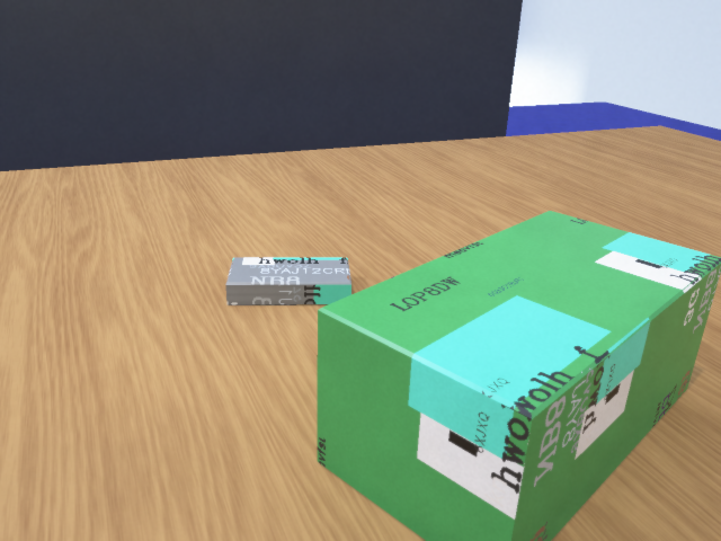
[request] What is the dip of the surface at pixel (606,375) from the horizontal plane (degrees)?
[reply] Approx. 90 deg
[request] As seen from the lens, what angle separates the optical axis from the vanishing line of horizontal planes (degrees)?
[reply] Approx. 24 deg
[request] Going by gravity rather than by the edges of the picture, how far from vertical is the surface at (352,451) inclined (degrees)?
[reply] Approx. 0 deg
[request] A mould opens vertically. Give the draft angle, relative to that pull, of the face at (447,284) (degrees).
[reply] Approx. 90 deg
